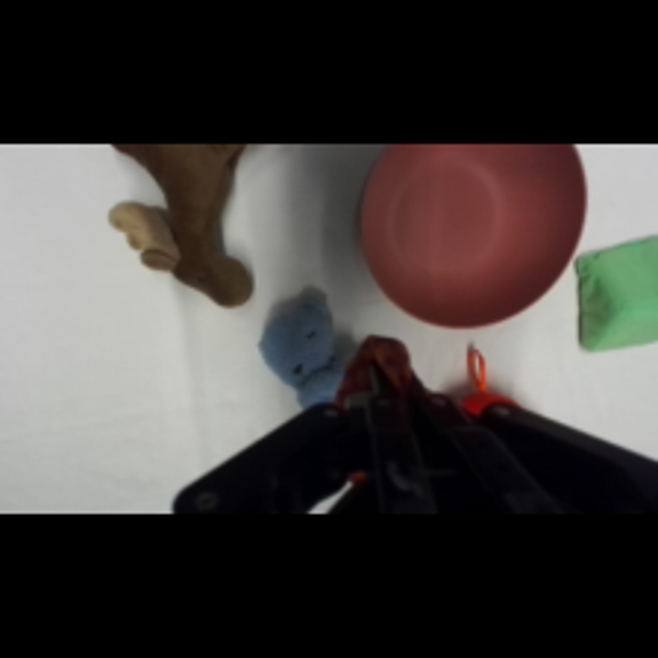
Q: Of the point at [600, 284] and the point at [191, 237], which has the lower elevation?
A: the point at [600, 284]
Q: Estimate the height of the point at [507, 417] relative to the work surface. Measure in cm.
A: 24.6 cm
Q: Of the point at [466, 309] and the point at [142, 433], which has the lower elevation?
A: the point at [142, 433]
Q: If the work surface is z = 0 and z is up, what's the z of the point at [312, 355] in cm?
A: 4.9 cm
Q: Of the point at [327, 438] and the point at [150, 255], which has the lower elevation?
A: the point at [150, 255]
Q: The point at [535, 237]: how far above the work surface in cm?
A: 2.4 cm
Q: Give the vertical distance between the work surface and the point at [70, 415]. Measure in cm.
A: 0.0 cm
